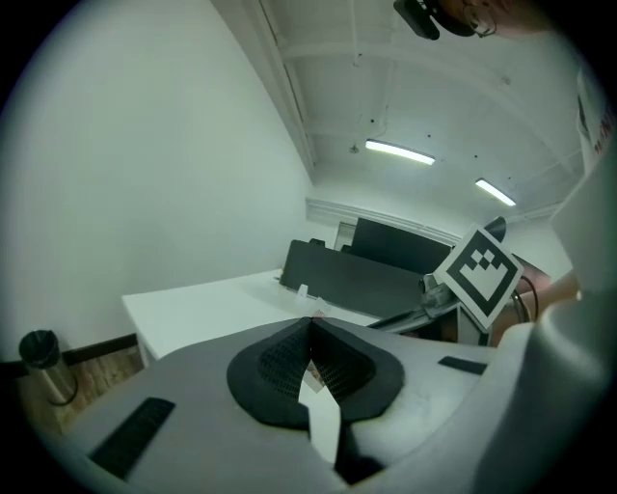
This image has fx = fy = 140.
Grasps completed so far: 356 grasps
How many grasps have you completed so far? I have completed 356 grasps so far.
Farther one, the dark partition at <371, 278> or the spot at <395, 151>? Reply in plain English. Comparing how far the dark partition at <371, 278> and the spot at <395, 151> are from the camera, the farther is the spot at <395, 151>.
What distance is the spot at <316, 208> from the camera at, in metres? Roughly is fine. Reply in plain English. The camera is separated from the spot at <316, 208> by 3.7m.
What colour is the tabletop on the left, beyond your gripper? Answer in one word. White
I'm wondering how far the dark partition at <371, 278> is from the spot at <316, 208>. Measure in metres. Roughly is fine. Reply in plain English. As the crow flies, the spot at <316, 208> to the dark partition at <371, 278> is 3.3m.
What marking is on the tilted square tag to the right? It has a blocky black-and-white pattern with a thick black border, like a fiducial marker.
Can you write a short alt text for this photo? A wide-angle view past a gripper shows a white table with dark panels in a room with white walls.
